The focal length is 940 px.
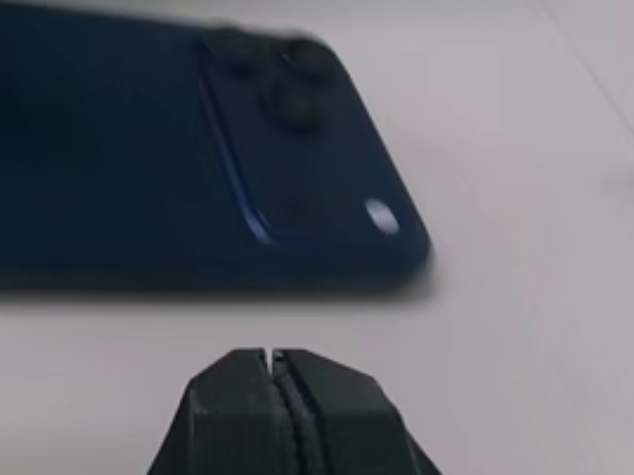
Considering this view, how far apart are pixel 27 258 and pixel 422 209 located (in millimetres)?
109

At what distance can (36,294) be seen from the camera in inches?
6.61

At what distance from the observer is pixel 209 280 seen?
182 mm

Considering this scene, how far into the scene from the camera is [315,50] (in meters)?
0.236

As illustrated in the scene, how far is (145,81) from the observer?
20.7cm

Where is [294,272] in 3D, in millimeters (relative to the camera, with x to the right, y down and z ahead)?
(-5, 7, 191)

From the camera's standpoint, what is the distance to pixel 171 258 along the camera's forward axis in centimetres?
17.8

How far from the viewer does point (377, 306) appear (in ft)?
0.689

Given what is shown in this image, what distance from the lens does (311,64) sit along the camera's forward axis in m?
0.230

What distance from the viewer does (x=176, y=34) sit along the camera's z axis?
22.1 cm

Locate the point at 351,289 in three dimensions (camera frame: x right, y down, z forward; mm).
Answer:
(7, 11, 204)

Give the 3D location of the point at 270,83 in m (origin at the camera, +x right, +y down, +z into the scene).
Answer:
(-0.011, -0.036, 0.222)

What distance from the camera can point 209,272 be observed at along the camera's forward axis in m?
0.182
